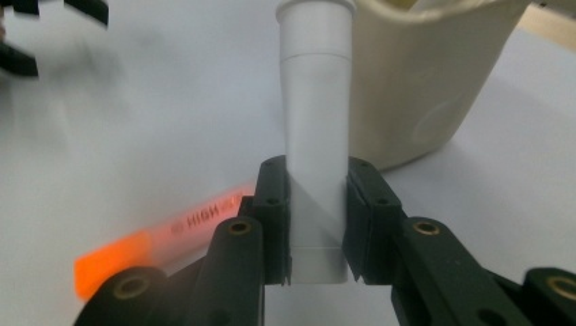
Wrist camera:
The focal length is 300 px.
Prompt: How far are the marker at (315, 122) and the cup at (427, 75) from each other? (in millimetres) Roughly is fine.
Response: That's roughly 76 mm.

Prompt: How far are the spot at (416, 25) and the highlighter at (163, 238) from each other? (in millimetres) Roughly is fine.
Response: That's roughly 161 mm.

Prompt: How far are the spot at (386, 57) and the spot at (548, 68) from each other? (in millimetres) Roughly is fine.
Response: That's roughly 225 mm.

Prompt: How far are the spot at (64, 260) and the spot at (439, 72) from each other? (in millimetres) Roughly is fine.
Response: That's roughly 230 mm.

Prompt: How far are the spot at (144, 30) and the spot at (63, 52) from each other? (in millimetres) Roughly is fine.
Response: That's roughly 90 mm.

Prompt: What depth does the camera see the marker at (315, 122) at? (in millimetres) Roughly is fine.
Response: I'd estimate 91 mm.

Prompt: How much further away from here is the highlighter at (163, 238) than the cup at (427, 75)? (in millimetres) Roughly is fine.
Response: It's 30 mm farther away.

Prompt: The spot at (386, 57) nearer to the lens than the spot at (63, 52)?
Response: yes

